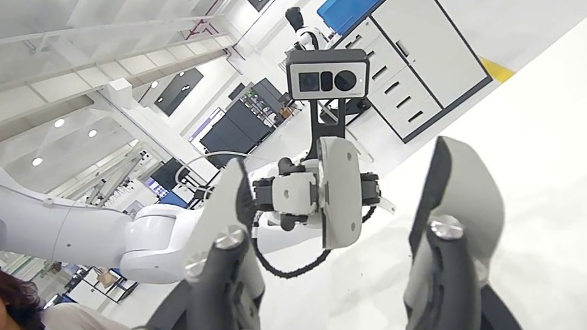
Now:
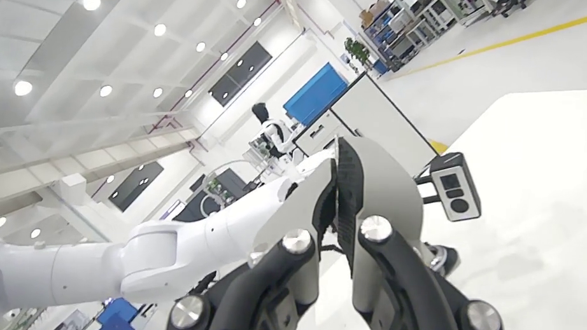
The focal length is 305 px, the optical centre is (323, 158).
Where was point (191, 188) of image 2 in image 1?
[230, 97]
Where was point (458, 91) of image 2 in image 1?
[528, 0]
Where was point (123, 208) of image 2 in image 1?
[168, 113]
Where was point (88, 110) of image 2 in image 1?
[126, 13]
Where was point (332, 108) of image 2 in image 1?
[372, 15]
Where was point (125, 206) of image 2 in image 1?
[170, 111]
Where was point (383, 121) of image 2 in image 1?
[433, 32]
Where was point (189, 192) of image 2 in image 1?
[228, 101]
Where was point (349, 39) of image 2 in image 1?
out of view
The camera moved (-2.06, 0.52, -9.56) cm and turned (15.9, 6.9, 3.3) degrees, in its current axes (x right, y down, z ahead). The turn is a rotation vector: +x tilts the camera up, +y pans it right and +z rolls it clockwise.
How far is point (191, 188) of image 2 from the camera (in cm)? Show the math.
In image 1: (230, 97)
Lens distortion: small
Without the rotation = (230, 97) rotated by (-15.9, -6.9, -3.3) degrees = (189, 188)
Disparity in x = 189 - 191 = -2 px, too small to triangulate
Estimated depth ≈ 631.9 cm
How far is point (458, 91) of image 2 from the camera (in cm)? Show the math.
In image 1: (528, 0)
Lens distortion: too large to triangulate
Estimated depth ≈ 331.1 cm
